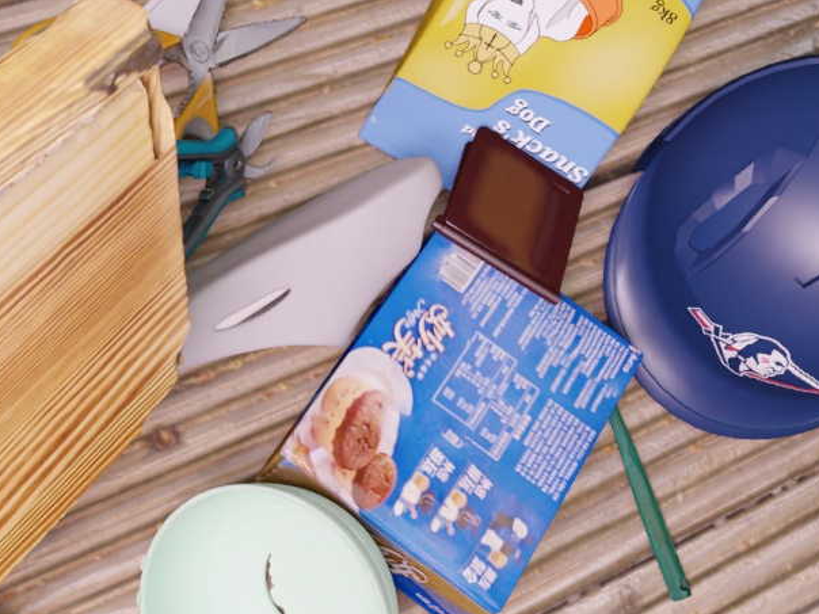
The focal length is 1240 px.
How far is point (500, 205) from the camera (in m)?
0.788
